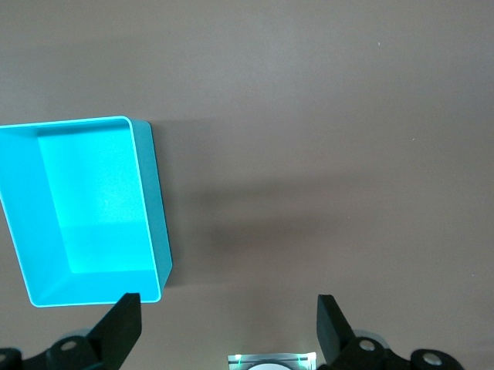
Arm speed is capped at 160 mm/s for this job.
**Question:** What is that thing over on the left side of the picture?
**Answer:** A bright blue, open-topped bin

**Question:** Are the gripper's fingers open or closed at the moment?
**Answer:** The gripper is open, with a wide gap between its two fingers.

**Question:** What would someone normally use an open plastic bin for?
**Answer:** Holding or sorting small items

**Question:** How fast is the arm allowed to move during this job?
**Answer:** 160 mm/s at most

**Question:** How far ahead of the fingertips is the cyan tray located at (153,200), measured along the gripper's pointing direction?
**Answer:** around 36.1 cm

**Question:** In the image from the wrist camera, what shift lines the gripper up on the cyan tray located at (153,200)?
**Answer:** left by 15.9 cm, then up by 1.0 cm

